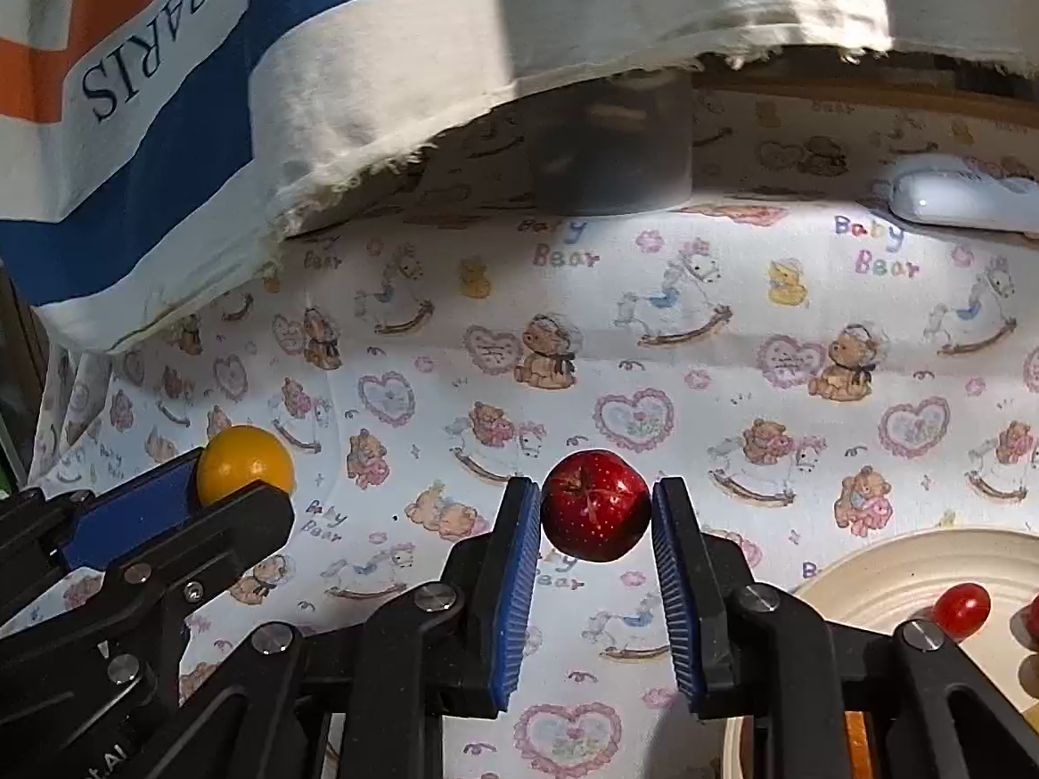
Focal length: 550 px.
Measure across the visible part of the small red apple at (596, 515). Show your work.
True size ≈ 2.7 cm
Edges: (596, 449), (596, 562)
Size in the image = 562 - 449 = 113 px
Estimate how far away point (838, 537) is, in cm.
22.7
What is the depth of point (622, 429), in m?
0.249
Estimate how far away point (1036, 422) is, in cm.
20.1
